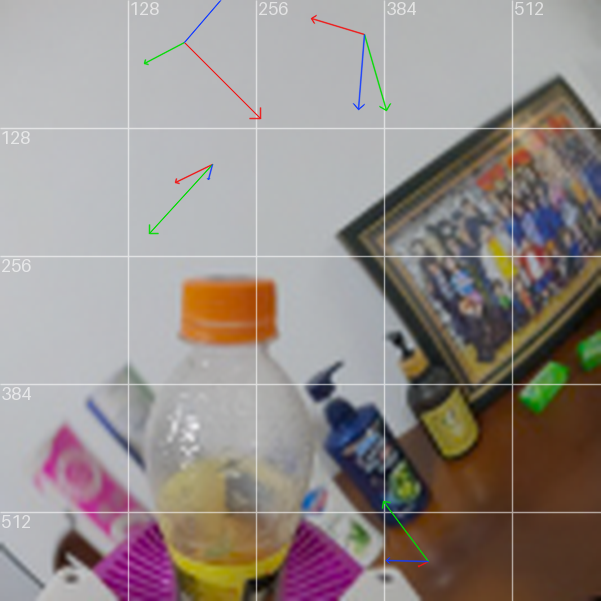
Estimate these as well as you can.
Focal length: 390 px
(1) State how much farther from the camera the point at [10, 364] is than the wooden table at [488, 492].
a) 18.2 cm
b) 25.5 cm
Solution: b)
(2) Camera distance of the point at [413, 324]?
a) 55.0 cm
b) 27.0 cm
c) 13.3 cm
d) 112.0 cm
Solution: a)
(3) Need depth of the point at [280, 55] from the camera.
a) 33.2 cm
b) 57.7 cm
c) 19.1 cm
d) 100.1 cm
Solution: b)
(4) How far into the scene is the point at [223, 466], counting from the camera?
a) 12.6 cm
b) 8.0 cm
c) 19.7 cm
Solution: b)
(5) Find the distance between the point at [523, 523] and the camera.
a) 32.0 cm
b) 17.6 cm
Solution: a)
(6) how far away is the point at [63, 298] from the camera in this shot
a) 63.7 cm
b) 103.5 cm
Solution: a)
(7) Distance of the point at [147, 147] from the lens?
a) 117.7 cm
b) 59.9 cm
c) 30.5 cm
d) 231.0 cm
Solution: b)
